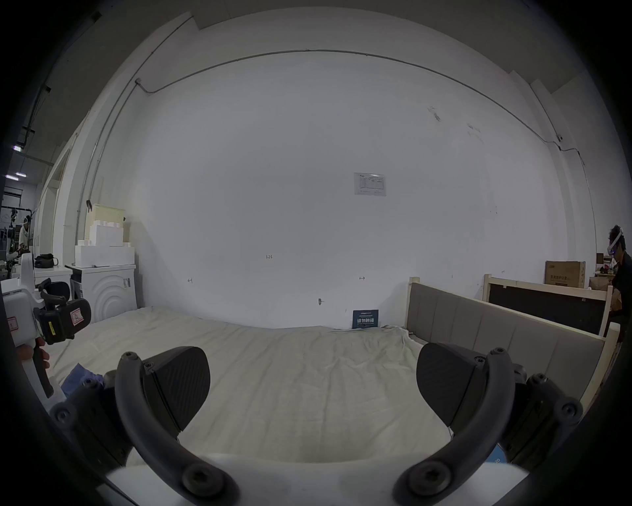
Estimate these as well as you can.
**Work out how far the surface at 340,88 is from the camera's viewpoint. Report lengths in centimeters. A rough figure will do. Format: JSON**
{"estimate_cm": 119}

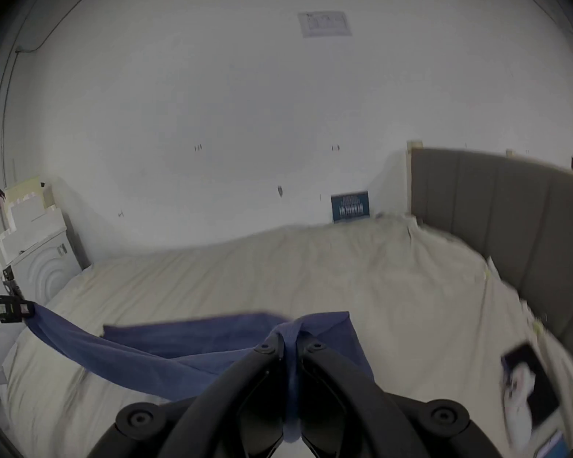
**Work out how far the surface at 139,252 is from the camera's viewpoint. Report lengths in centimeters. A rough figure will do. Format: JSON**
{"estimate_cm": 108}

